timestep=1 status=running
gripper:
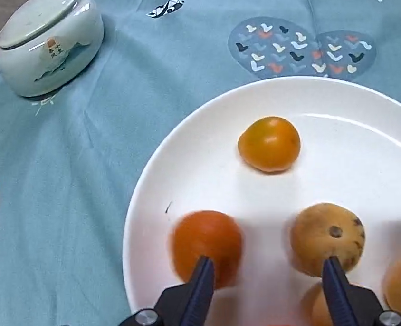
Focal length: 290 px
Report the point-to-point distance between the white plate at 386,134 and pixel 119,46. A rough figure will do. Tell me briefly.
Close to 290 mm.
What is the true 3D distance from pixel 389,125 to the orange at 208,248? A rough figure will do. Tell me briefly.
172 mm or so.
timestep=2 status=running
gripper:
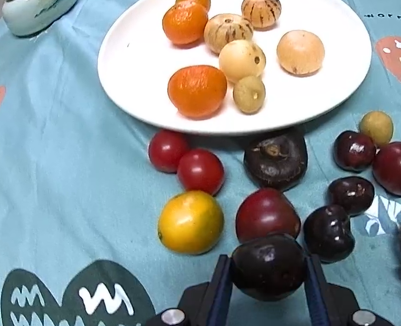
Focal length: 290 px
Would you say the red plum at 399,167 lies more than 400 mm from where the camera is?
no
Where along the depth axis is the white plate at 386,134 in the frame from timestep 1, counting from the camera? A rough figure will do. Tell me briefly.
The white plate at 386,134 in the frame from timestep 1 sits about 198 mm away.
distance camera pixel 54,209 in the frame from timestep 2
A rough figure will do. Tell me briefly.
214 mm or so.
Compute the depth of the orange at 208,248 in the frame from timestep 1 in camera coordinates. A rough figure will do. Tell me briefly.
It's about 143 mm away.
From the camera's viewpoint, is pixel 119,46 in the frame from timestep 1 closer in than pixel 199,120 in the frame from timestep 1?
no
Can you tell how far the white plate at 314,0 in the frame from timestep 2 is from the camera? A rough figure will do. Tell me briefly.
Approximately 277 mm.
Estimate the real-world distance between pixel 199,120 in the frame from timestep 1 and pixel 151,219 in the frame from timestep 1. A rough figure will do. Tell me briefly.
76 mm
